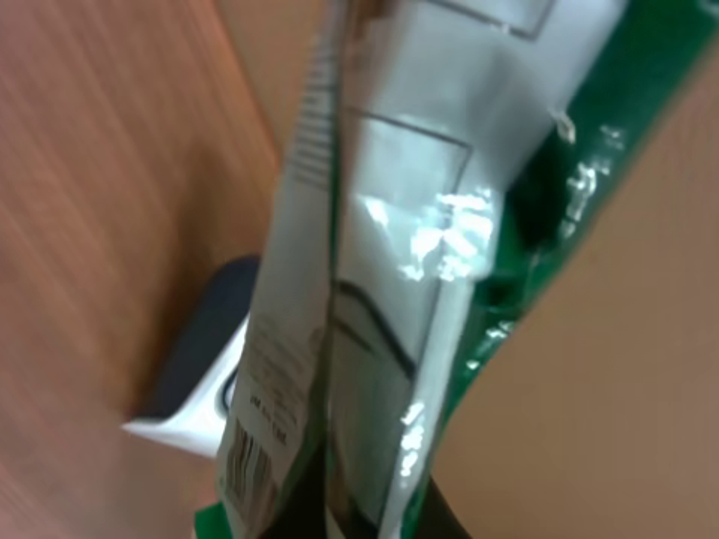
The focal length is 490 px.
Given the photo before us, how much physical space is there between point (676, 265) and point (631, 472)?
0.174m

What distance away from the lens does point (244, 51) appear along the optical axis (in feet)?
1.050

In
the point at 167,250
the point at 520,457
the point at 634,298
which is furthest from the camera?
the point at 520,457

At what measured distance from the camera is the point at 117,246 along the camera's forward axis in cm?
27.1

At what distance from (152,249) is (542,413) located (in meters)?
0.289

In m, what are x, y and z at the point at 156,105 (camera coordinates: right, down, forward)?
(-0.120, -0.097, 0.287)

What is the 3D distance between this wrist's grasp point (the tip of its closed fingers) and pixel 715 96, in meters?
0.205

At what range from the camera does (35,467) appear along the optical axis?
9.55 inches

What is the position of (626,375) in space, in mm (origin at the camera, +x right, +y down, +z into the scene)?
(163, 64, 292)

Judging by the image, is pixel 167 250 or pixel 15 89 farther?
pixel 167 250

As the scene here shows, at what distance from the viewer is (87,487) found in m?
0.263

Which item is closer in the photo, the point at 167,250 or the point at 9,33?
the point at 9,33

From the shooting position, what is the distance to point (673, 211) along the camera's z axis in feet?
0.746

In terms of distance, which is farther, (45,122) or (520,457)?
(520,457)

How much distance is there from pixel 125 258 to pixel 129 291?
0.019 meters

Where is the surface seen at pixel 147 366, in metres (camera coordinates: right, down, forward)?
(-0.125, 0.057, 0.288)

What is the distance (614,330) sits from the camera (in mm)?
279

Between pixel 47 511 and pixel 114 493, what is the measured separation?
0.034m

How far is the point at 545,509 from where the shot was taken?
413mm

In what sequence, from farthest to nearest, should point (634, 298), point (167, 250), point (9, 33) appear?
point (167, 250), point (634, 298), point (9, 33)

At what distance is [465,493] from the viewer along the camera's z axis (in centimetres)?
47.0

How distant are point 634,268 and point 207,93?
0.902 ft

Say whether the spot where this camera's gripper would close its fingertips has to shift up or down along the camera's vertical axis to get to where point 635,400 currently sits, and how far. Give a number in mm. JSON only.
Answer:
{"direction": "down", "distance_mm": 47}

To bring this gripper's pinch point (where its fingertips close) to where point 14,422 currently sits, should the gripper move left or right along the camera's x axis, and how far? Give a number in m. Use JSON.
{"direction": "left", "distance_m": 0.168}

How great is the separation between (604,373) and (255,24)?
0.308 metres

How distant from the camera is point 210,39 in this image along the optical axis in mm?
313

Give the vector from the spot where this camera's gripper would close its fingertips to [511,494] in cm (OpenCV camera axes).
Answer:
(13.4, 16.6, 33.3)
